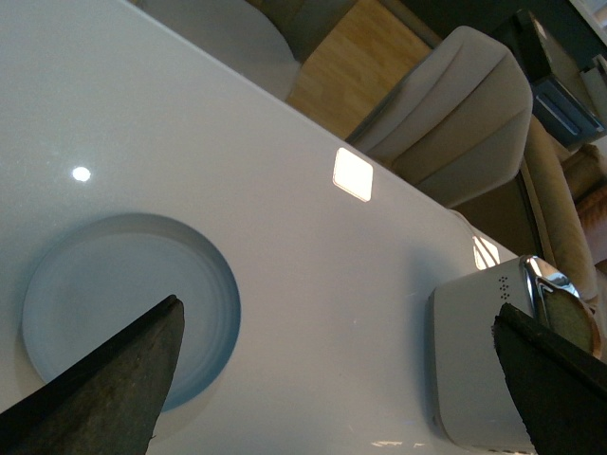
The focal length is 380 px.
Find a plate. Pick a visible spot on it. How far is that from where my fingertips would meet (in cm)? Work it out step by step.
Where the fingertips would meet: at (335, 312), depth ~ 10.2 cm
Plate: at (123, 302), depth ~ 36.7 cm
Forward = object depth - fingertip depth = 36.7 - 10.2 = 26.5 cm
Right of the fingertips ~ -18.3 cm
Down from the fingertips ~ 4.7 cm
Total distance = sqrt(forward**2 + right**2 + down**2) = sqrt(26.5**2 + (-18.3)**2 + 4.7**2) = 32.5 cm
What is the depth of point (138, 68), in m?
0.511
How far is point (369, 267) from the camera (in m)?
0.602
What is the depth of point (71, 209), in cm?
38.3
